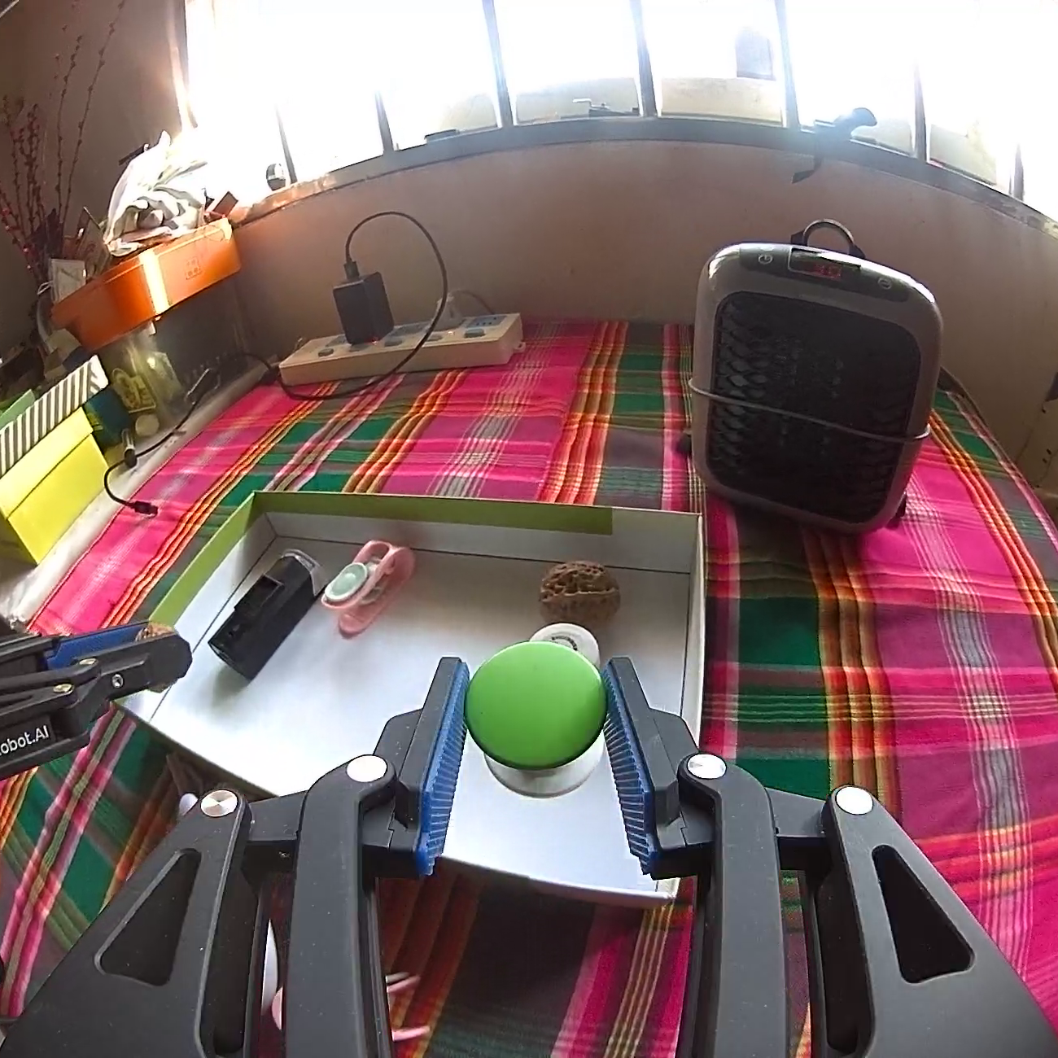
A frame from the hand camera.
To pan the camera from the walnut toward the pink clip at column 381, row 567, which way should it turn, right or left? -> left
To check whether a tray fits between them, you run a ruler from the pink clip toward the walnut. Which way in the picture does it point, left or right? -> right
